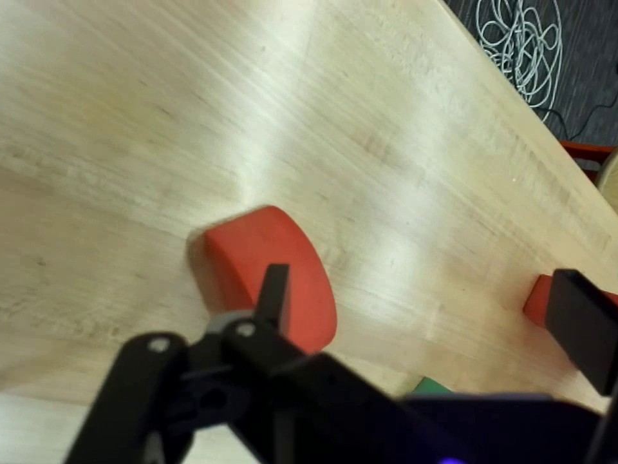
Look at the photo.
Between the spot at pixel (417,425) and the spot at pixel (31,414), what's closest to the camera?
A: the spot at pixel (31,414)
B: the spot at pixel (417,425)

B

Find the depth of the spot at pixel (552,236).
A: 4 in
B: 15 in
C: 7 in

B

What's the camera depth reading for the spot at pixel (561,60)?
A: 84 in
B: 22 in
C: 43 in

A

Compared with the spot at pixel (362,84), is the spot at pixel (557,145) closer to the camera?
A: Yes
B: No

B

